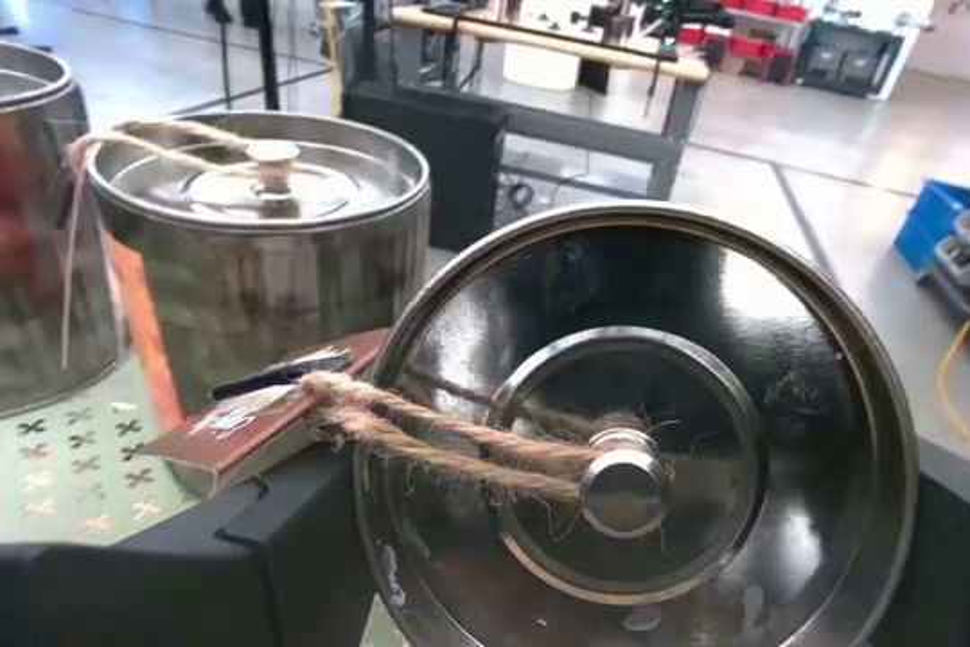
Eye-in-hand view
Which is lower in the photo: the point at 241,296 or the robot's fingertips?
The robot's fingertips are lower in the photo.
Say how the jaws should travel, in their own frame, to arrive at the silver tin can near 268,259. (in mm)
The move is 66 mm left, 28 mm up and 19 mm forward.
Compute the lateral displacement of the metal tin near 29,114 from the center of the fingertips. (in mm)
145 mm left, roughly.
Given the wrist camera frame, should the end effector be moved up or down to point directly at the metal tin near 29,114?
Up, as the camera sees it.
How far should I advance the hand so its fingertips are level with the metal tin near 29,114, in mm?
I'd say 65 mm.
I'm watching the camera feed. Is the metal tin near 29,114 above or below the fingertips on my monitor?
The metal tin near 29,114 appears above the fingertips in the photo.
